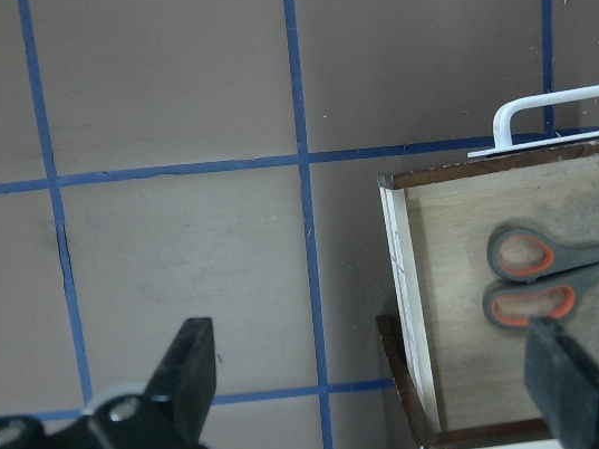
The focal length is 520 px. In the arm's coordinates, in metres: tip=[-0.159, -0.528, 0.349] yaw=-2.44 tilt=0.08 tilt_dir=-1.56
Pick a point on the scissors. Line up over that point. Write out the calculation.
Scissors: pixel (554, 275)
Going straight down, the gripper lands at: (333, 185)
Gap right in the picture ≈ 0.161 m
Gap up in the picture ≈ -0.055 m
Picture right, in the arm's axes = (cos(yaw), sin(yaw)) = (cos(-2.44), sin(-2.44)) = (-0.764, -0.645)
Picture up, in the arm's axes = (-sin(yaw), cos(yaw)) = (0.645, -0.764)
Move = gap right × picture right + gap up × picture up = 0.161 × (-0.764, -0.645) + (-0.055) × (0.645, -0.764) = (-0.158, -0.062) m
New position = tip + move = (-0.159, -0.528) + (-0.158, -0.062) = (-0.317, -0.590) m
Length of the move = √((-0.158)² + (-0.062)²) = 0.170 m
Lined up to begin with (within 0.02 m)? 0.170 ≥ 0.02, so no
